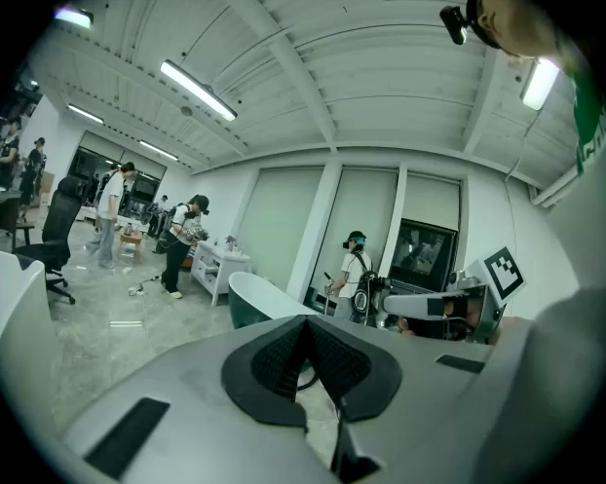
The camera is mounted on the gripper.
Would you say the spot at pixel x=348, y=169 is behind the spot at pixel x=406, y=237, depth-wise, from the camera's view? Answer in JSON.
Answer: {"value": true}
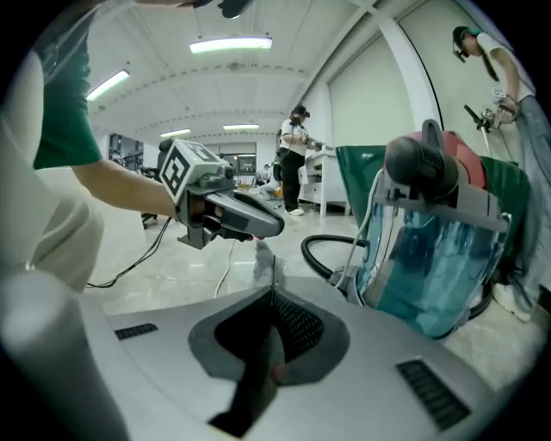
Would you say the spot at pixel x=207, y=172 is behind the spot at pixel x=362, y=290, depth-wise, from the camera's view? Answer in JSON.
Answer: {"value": false}
